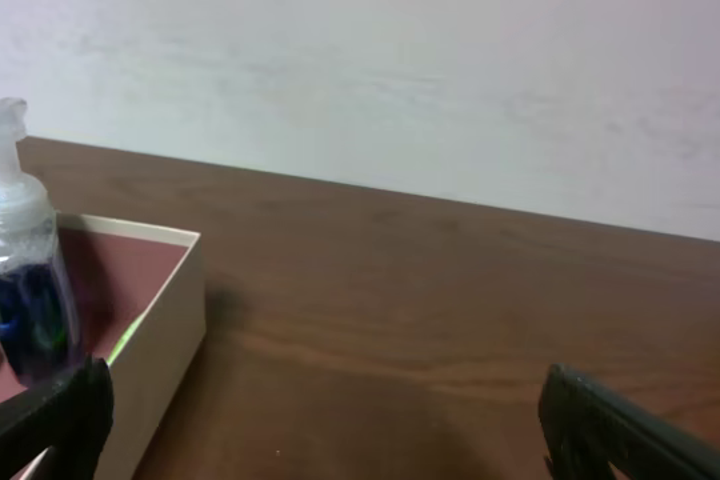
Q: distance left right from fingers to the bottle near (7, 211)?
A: Roughly 17.4 centimeters left for the bottle near (7, 211).
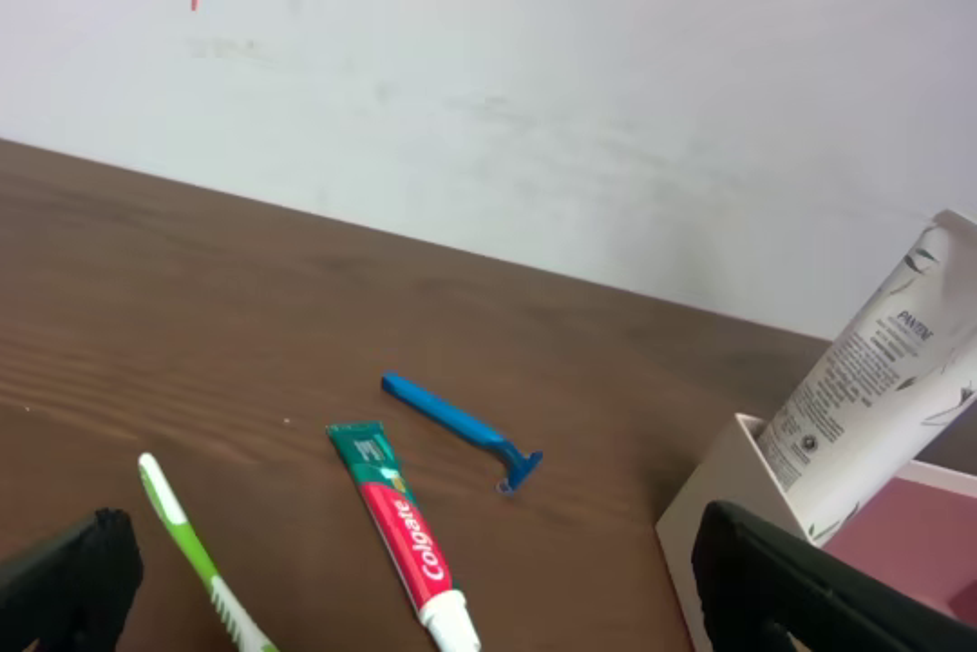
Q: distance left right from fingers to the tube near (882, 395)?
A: Roughly 19.6 centimeters right for the tube near (882, 395).
